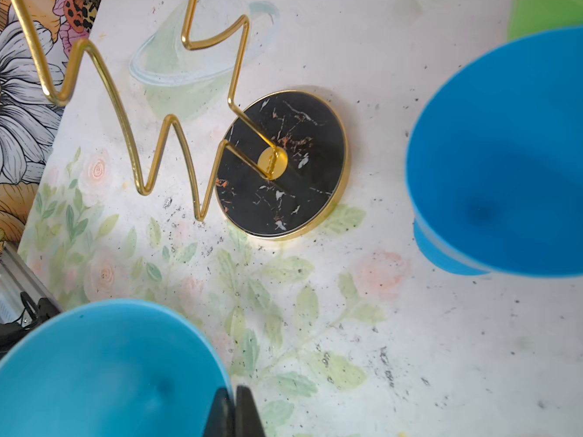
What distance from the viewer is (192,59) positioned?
42.3cm

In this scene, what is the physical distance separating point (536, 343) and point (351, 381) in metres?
0.137

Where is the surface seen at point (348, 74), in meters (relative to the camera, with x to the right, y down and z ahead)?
(0.055, -0.140, 0.336)

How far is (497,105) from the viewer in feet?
0.527

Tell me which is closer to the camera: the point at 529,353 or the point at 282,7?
the point at 529,353

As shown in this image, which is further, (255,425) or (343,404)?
(343,404)

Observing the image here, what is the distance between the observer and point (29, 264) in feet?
1.630

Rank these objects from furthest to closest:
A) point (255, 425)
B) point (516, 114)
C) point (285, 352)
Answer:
point (285, 352) → point (516, 114) → point (255, 425)

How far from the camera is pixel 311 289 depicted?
30.8 centimetres

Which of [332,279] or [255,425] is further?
[332,279]

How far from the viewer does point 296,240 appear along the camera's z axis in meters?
0.323

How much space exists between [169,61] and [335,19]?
9.95 inches

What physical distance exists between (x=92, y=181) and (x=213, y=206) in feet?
0.893

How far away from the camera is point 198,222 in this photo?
0.371 m

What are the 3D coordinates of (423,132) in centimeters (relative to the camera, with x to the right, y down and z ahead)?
(5.5, -3.4, 14.4)

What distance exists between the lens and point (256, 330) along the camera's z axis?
319 mm

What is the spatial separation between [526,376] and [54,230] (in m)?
0.667

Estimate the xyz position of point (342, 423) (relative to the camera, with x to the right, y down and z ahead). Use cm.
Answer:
(4.5, 18.0, 27.8)

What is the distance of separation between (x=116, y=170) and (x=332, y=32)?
1.193ft

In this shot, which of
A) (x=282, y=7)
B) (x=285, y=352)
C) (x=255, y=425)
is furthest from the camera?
(x=282, y=7)

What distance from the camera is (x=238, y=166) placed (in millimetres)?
339

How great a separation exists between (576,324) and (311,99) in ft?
0.876

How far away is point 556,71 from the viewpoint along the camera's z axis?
0.144m
